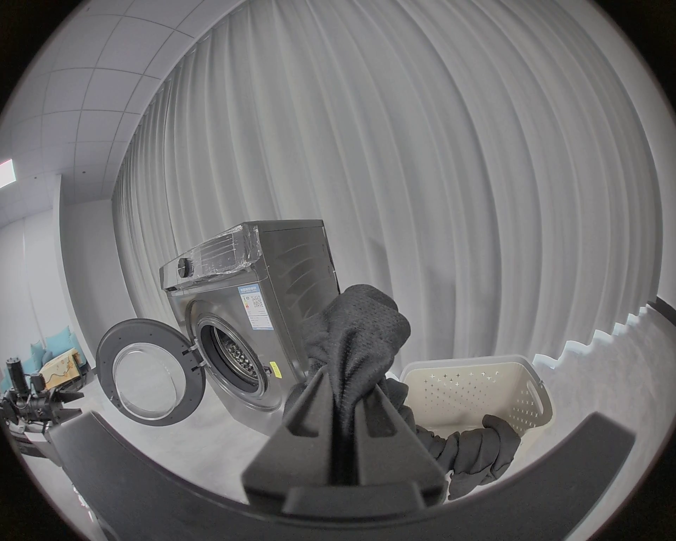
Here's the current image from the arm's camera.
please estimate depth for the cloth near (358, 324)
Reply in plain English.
The cloth near (358, 324) is at a depth of 7.8 centimeters.
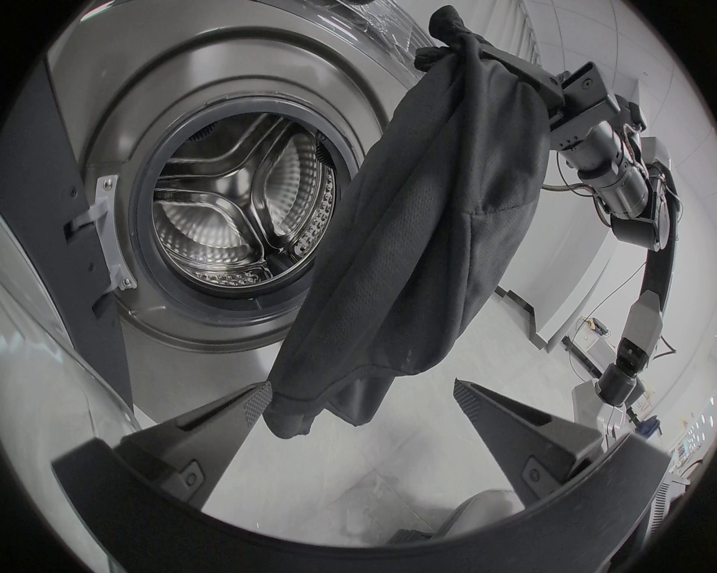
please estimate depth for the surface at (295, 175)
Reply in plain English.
The surface at (295, 175) is at a depth of 50.1 centimeters.
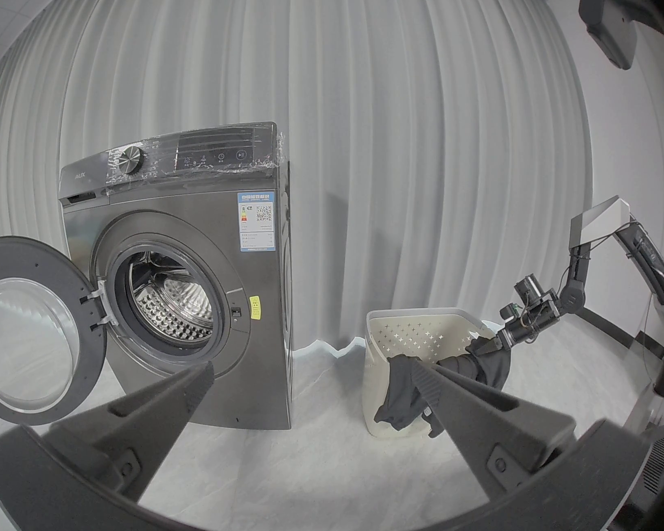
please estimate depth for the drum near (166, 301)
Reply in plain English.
The drum near (166, 301) is at a depth of 64.4 centimeters.
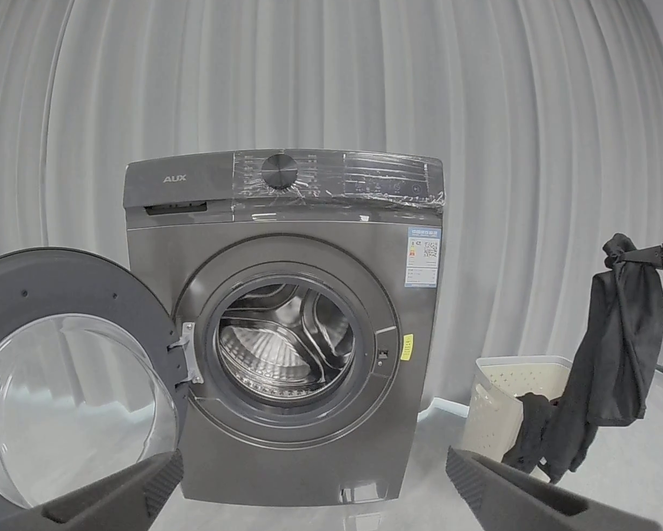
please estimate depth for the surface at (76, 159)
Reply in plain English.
The surface at (76, 159) is at a depth of 77.1 centimeters.
